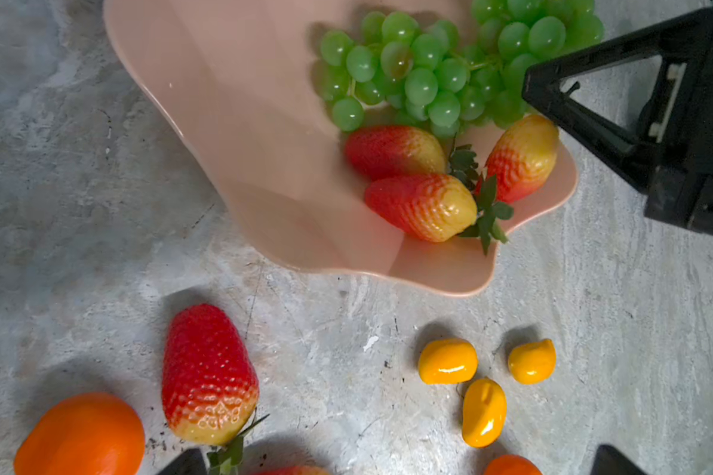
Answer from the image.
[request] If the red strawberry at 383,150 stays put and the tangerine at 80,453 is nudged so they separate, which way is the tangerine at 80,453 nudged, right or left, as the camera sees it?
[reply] left
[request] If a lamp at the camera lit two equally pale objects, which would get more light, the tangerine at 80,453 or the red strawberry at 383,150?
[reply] the tangerine
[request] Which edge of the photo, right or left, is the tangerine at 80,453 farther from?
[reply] right
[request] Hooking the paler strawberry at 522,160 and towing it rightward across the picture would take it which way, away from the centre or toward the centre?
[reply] away from the centre
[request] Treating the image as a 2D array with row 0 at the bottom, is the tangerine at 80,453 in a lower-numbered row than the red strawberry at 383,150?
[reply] yes
